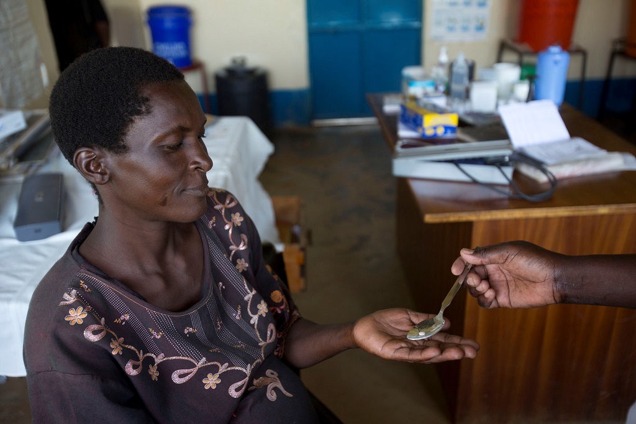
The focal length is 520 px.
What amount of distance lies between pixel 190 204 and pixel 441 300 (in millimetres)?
1278

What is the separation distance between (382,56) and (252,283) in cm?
443

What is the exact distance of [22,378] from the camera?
1.47 meters

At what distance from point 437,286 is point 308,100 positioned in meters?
3.73

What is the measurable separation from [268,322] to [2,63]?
2.19 m

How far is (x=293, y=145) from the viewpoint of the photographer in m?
5.16

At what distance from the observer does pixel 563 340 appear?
5.76 ft

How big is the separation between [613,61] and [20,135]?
5.13m

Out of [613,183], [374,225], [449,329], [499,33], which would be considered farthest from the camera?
[499,33]

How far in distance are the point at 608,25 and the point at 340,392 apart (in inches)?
183

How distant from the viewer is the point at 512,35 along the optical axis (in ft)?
16.5

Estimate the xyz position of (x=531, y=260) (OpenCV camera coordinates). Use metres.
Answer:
(0.48, 0.11, 1.18)

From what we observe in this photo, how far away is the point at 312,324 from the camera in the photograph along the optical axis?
134 cm

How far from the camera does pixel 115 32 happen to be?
14.9 ft

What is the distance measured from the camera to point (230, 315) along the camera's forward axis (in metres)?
1.15

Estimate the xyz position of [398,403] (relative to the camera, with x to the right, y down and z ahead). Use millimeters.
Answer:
(313, 744, 2035)

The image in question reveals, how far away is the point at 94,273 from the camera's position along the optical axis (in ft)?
3.07

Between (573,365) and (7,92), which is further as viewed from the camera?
(7,92)

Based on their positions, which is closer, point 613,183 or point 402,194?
point 613,183

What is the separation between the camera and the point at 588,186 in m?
1.64

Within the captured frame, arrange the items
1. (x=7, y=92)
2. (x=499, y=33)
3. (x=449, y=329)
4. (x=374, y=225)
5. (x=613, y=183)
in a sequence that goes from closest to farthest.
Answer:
(x=613, y=183), (x=449, y=329), (x=7, y=92), (x=374, y=225), (x=499, y=33)

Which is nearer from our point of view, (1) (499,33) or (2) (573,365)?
(2) (573,365)

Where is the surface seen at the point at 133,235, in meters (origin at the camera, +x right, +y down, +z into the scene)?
(-0.37, 0.05, 1.04)
